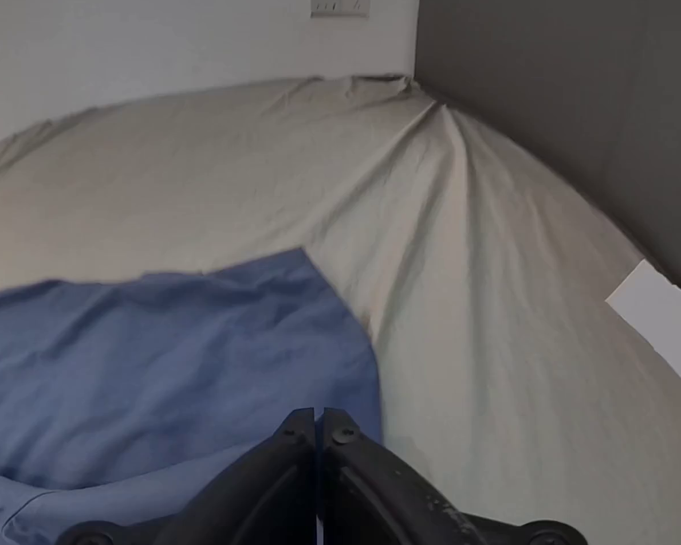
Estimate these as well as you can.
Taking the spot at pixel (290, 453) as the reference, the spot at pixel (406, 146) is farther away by 41.3cm.
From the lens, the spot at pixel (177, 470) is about 14.4cm away.
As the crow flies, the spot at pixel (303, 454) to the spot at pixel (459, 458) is 13.9cm.
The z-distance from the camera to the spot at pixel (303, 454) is 7.9cm.
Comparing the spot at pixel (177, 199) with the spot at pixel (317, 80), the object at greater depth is the spot at pixel (317, 80).
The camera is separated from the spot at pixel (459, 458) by 17.0cm.
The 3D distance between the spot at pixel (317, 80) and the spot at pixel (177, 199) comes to 70.4cm.
